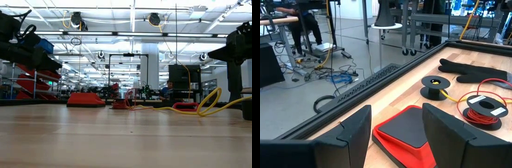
Could you work out how far sideways the hand needs to shift to line up with the small black reel at 435,86? No need to be exact.
Answer: right: 0.11 m
How far forward is the small black reel at 435,86, measured from the fingertips along where the gripper points? No need to be exact.
Answer: about 0.23 m
